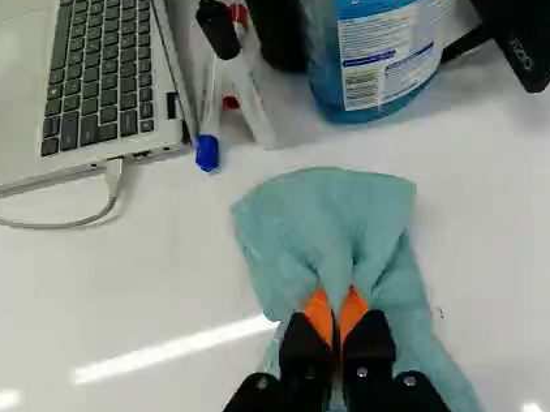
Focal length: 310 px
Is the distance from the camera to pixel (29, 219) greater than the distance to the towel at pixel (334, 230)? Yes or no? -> yes
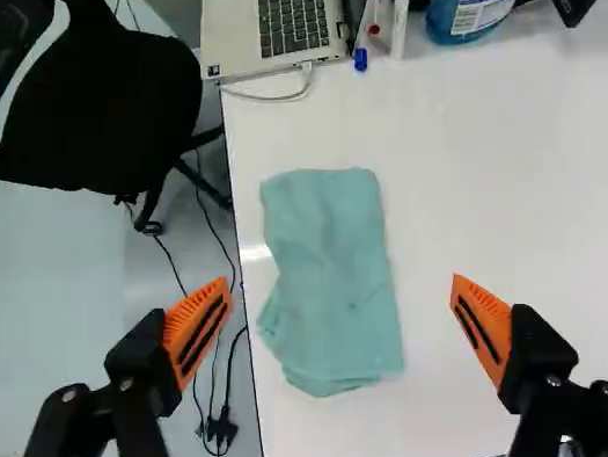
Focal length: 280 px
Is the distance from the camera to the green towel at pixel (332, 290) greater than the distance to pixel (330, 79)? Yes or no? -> no
